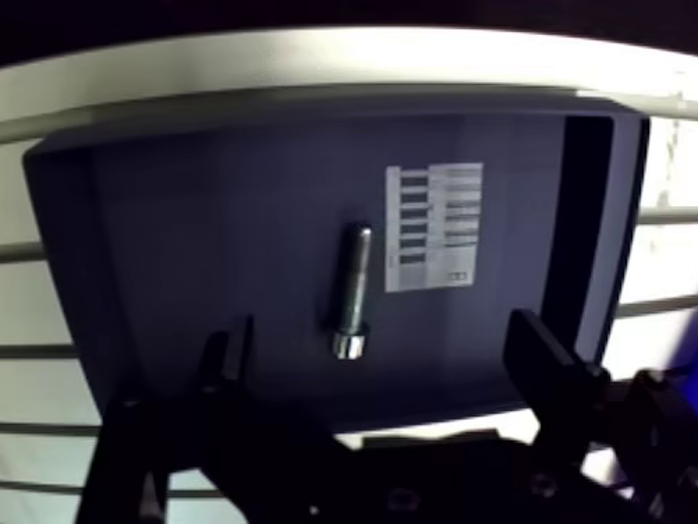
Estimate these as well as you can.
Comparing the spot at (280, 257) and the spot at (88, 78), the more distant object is the spot at (280, 257).
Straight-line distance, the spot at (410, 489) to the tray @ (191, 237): 5.2 inches.
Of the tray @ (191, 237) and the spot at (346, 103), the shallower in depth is the spot at (346, 103).
